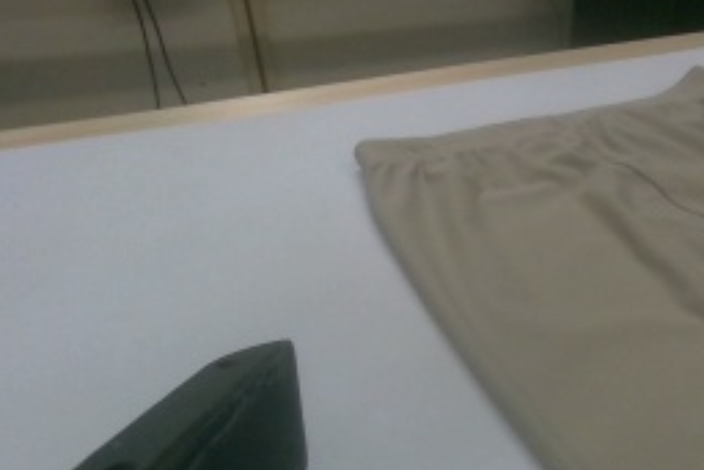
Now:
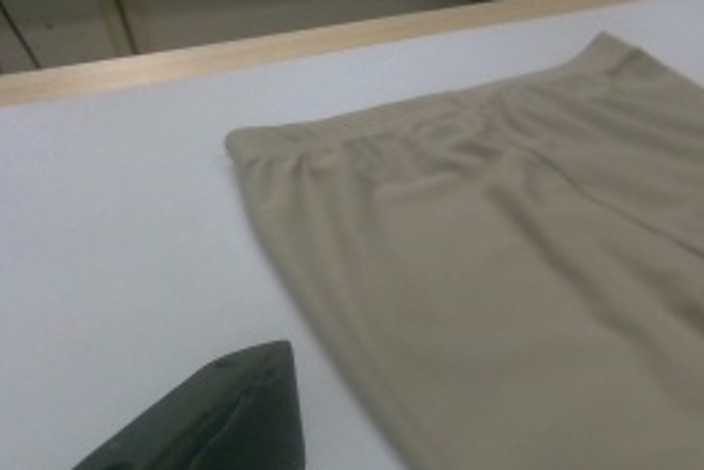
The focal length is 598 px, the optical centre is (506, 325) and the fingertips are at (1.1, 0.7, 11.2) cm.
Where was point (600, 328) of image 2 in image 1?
[686, 314]
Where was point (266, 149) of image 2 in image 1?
[388, 156]
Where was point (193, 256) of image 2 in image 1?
[324, 239]
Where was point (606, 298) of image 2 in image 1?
[692, 289]
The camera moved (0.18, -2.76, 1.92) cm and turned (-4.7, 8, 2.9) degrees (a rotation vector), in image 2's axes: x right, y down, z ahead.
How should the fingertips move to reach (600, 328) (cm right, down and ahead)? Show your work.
Same point in image 1: (686, 314)
Lens distortion: small
Corrected for the turn = (686, 314) rotated by (4.7, -8, -2.9) degrees = (597, 259)
Shift in y = 259 - 328 = -69 px
Pixels from centre = 259 - 325 = -66 px
Depth = (focal length · move down - pixels from centre · move ahead) / shift = (598 · (-2.76) - (-66) · 1.92) / (-69) = (-1650.48 - (-126.72)) / (-69) = -1523.76 / (-69) = 22.1 cm
Right of the camera = (x - centre x) · depth / focal length = (600 - 506) · 22.1 / 598 = 3.5 cm
Down from the camera = (y - centre y) · depth / focal length = (328 - 325) · 22.1 / 598 = 0.1 cm
Offset = (right, down, depth) - fingertips = (3.5, 0.1, 22.1) - (1.1, 0.7, 11.2) = (2.4, -0.6, 10.9) cm
Between the fingers? no
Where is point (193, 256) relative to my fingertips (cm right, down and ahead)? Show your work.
Same point in image 1: (324, 239)
Lens distortion: small
Corrected for the turn = (324, 239) rotated by (4.7, -8, -2.9) degrees = (219, 194)
Shift in y = 194 - 256 = -62 px
Pixels from centre = 194 - 325 = -131 px
Depth = (focal length · move down - pixels from centre · move ahead) / shift = (598 · (-2.76) - (-131) · 1.92) / (-62) = (-1650.48 - (-251.52)) / (-62) = -1398.96 / (-62) = 22.6 cm
Right of the camera = (x - centre x) · depth / focal length = (193 - 506) · 22.6 / 598 = -11.8 cm
Down from the camera = (y - centre y) · depth / focal length = (256 - 325) · 22.6 / 598 = -2.6 cm
Offset = (right, down, depth) - fingertips = (-11.8, -2.6, 22.6) - (1.1, 0.7, 11.2) = (-12.9, -3.3, 11.4) cm
Between the fingers? no
